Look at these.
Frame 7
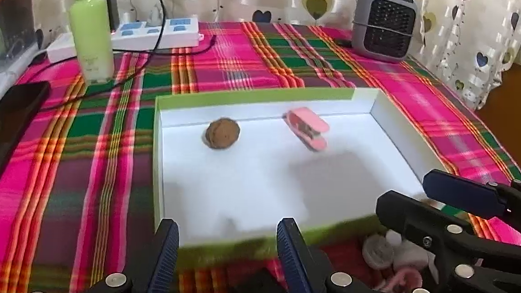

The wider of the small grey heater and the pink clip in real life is the small grey heater.
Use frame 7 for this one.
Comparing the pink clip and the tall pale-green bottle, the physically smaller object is the pink clip.
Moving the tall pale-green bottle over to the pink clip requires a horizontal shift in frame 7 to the right.
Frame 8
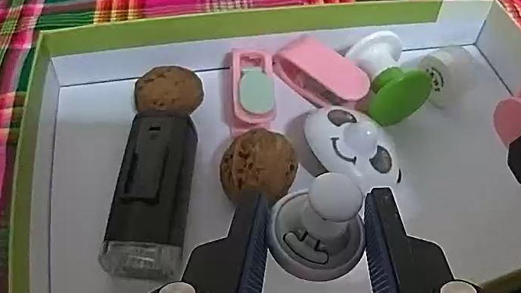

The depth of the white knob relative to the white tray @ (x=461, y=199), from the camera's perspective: closer.
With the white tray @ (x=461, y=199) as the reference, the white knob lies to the left in the picture.
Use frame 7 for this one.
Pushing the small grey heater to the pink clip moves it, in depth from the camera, closer
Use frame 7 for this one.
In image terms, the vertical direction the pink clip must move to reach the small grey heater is up.
